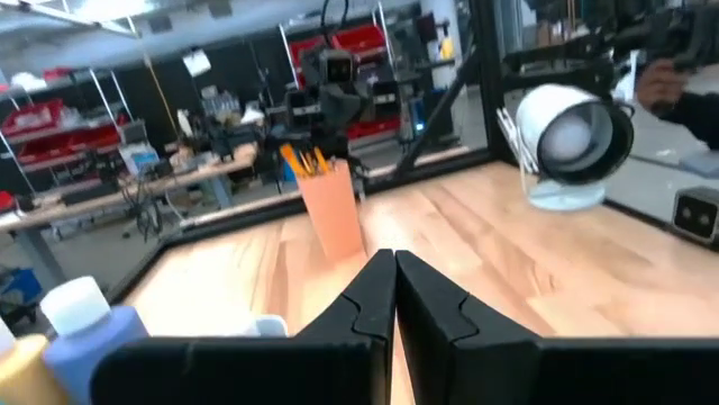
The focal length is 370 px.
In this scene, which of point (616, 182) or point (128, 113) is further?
point (128, 113)

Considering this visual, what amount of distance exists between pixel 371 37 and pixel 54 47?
3.75 metres

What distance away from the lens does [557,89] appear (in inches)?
19.65

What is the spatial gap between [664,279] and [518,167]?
0.40 m

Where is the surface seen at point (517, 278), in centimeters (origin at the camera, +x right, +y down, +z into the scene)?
(16.9, 7.9, 39.6)

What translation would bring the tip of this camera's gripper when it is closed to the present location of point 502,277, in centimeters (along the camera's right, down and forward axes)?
(14.6, 6.0, 29.5)

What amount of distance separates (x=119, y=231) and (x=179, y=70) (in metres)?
2.05

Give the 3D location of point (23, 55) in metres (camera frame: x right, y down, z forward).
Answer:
(-3.954, -1.749, 4.203)

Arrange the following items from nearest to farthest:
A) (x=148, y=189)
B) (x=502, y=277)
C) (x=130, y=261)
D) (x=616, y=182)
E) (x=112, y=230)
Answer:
(x=502, y=277)
(x=616, y=182)
(x=148, y=189)
(x=130, y=261)
(x=112, y=230)

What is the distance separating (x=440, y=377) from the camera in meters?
0.06

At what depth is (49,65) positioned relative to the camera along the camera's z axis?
425.6cm

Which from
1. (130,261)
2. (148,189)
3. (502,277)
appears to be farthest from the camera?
(130,261)

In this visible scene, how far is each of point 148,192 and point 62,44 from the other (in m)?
3.75

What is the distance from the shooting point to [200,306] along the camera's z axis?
50.2 cm

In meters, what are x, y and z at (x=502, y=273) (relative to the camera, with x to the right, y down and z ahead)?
(0.158, 0.076, 0.408)

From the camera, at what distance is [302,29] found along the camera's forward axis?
14.944 ft

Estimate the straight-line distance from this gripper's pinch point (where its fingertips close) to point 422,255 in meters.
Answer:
0.39

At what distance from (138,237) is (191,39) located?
2.47 meters

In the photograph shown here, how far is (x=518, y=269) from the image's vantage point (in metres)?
0.41

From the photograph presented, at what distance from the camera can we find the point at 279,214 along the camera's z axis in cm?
76.3

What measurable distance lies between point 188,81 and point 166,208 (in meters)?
1.74

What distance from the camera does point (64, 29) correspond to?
420.7 cm

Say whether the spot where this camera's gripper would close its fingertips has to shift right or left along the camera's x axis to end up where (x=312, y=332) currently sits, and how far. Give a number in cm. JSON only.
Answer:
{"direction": "left", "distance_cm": 1.9}

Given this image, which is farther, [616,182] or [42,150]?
[42,150]

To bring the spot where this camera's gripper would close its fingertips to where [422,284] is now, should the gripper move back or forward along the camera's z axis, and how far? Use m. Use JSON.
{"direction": "back", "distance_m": 0.028}

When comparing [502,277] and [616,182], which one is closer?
[502,277]

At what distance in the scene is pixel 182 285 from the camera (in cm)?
58.0
